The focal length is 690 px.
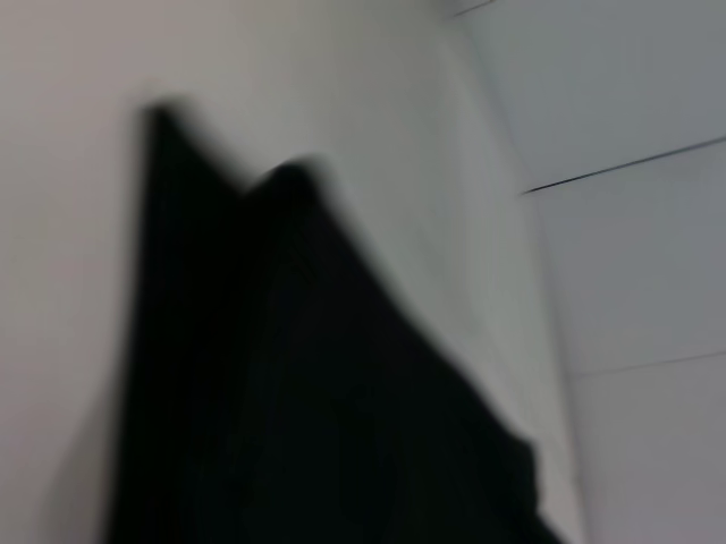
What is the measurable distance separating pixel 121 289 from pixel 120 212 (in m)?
0.031

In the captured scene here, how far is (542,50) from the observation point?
1086mm

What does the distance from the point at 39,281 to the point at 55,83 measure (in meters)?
0.080

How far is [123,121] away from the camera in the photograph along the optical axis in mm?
280

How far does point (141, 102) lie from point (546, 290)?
3.236 feet

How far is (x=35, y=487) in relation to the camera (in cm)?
19.8

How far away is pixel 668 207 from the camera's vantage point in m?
1.159

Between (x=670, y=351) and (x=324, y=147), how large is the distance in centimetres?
76.9

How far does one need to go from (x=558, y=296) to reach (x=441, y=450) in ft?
2.273

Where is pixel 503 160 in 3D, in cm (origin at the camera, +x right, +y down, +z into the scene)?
(26.4, -20.7, 123.7)

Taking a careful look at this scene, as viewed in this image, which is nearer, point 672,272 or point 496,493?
point 496,493

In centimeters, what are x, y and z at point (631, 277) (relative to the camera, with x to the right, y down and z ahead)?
(44.9, 0.2, 113.2)

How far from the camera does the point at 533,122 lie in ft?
3.869

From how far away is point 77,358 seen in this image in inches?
8.73

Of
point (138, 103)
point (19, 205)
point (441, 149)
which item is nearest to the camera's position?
point (19, 205)

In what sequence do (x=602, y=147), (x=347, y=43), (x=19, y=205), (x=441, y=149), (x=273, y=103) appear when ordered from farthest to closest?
(x=602, y=147)
(x=441, y=149)
(x=347, y=43)
(x=273, y=103)
(x=19, y=205)

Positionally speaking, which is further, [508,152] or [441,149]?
[508,152]

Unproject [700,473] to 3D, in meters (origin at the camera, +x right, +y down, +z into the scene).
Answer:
(0.469, 0.268, 0.947)

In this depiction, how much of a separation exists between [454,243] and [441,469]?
0.357 meters

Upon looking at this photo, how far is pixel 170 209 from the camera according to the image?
29.1cm

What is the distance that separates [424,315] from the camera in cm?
61.1

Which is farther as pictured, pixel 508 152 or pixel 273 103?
pixel 508 152

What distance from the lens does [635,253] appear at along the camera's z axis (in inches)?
45.21
